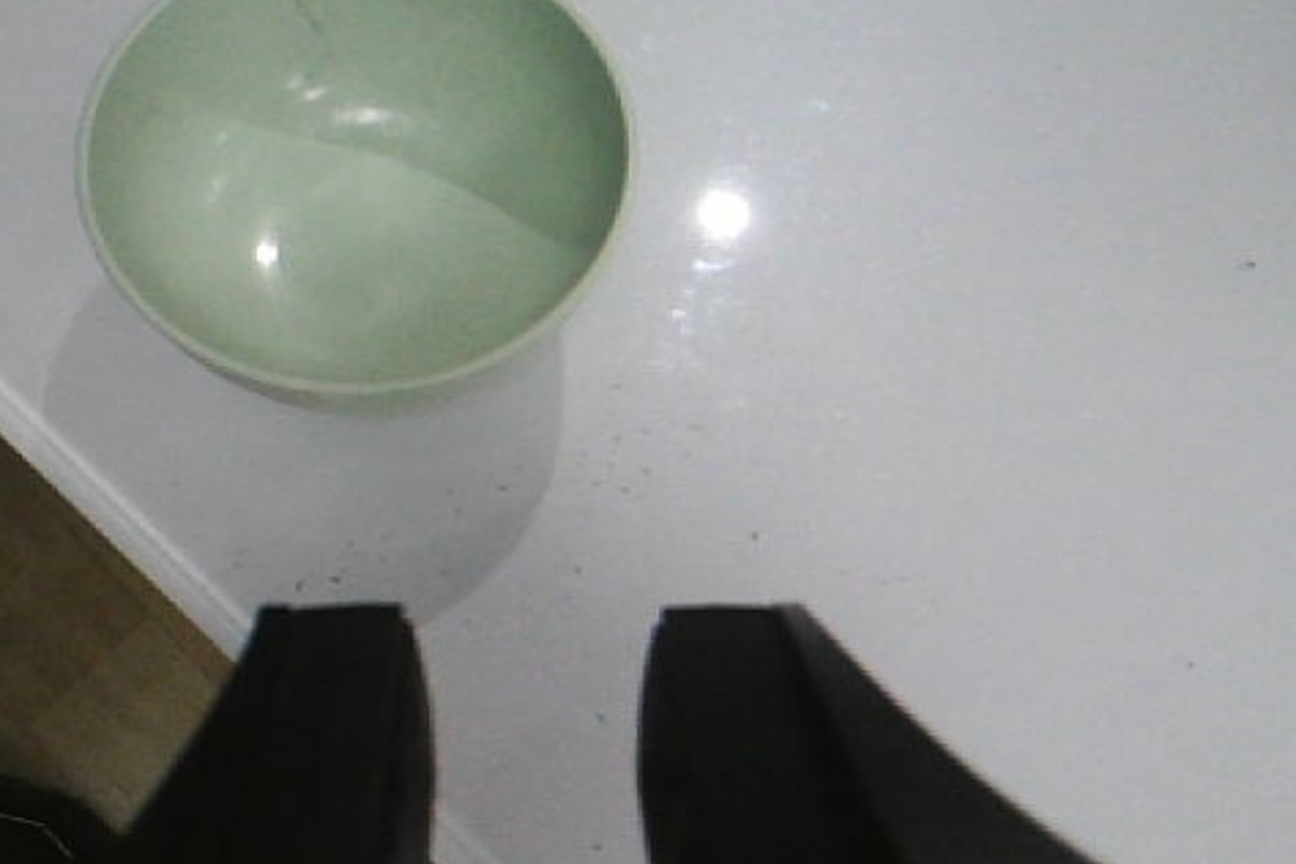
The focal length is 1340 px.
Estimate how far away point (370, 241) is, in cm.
38.1
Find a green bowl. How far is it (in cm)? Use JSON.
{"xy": [356, 159], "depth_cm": 38.9}
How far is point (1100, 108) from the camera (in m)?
0.412
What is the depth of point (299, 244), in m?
0.379
